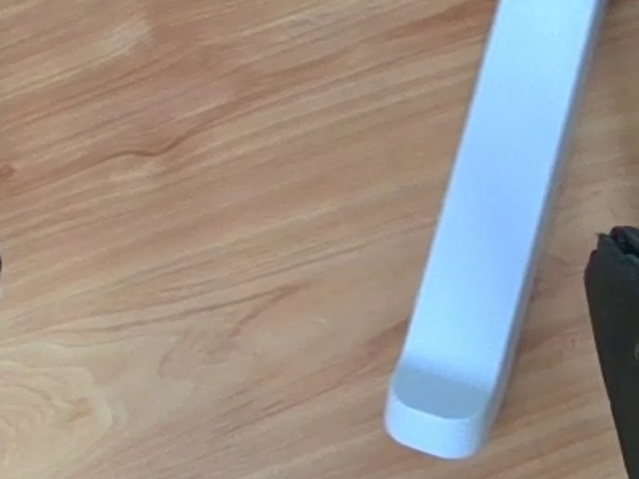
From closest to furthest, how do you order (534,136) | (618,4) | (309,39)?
(534,136), (618,4), (309,39)

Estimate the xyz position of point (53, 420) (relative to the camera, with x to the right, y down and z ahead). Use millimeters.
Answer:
(-90, 60, 352)

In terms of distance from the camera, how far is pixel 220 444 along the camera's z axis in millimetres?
338

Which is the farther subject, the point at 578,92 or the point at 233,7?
the point at 233,7

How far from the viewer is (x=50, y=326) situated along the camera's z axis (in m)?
0.36

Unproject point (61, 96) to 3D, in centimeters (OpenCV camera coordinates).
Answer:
(-9.4, -5.2, 37.1)

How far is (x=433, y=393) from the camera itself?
0.981 feet

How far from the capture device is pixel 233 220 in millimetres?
349

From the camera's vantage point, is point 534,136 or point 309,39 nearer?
point 534,136

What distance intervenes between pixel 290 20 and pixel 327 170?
56 mm

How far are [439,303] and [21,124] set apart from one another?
16.9 cm

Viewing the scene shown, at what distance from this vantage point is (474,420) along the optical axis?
0.962ft

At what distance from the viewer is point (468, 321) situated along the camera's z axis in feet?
1.00

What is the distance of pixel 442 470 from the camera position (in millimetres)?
321

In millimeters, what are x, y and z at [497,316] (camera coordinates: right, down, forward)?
(51, 21, 303)

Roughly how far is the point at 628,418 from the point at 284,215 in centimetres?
21.6

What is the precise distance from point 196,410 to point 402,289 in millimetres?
78

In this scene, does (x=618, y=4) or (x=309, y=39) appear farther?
(x=309, y=39)

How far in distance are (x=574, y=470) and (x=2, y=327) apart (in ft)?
0.64

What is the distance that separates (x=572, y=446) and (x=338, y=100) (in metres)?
0.13

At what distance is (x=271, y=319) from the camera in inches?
13.39

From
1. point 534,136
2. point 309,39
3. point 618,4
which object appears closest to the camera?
point 534,136

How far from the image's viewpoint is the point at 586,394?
1.032 ft
